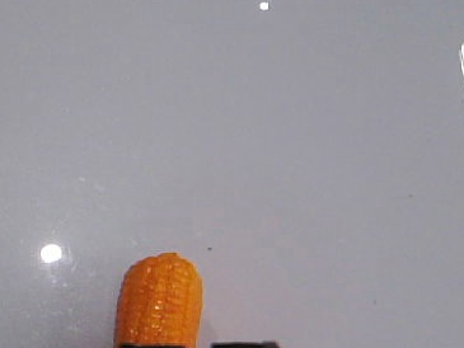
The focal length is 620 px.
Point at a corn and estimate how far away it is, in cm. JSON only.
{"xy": [160, 294], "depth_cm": 31.6}
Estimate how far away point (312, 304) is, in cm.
36.3
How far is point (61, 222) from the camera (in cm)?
39.1
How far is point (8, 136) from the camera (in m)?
0.429
